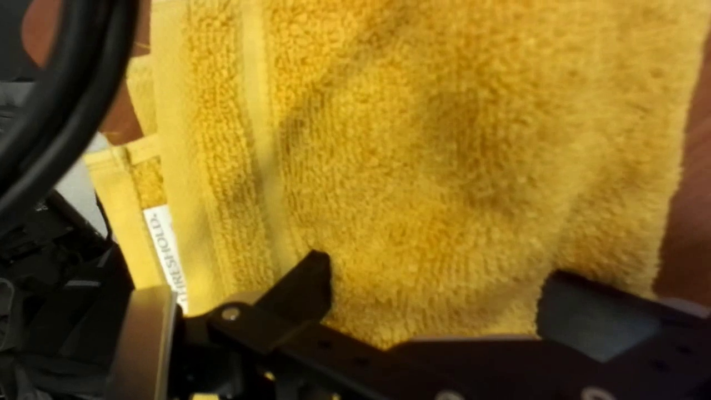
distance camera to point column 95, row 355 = 26 in
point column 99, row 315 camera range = 28 in
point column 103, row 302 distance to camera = 29 in
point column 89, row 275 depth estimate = 31 in
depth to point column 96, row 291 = 30 in
